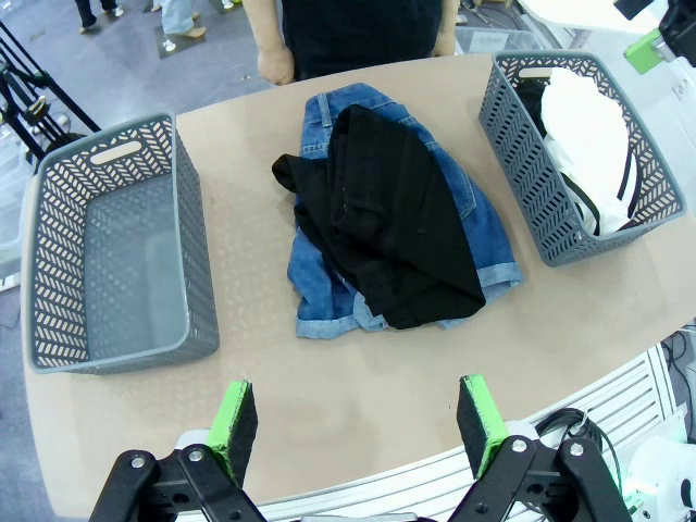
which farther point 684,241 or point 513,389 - Point 684,241
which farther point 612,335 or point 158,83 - Point 158,83
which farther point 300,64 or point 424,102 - Point 300,64
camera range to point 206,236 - 51.9 centimeters
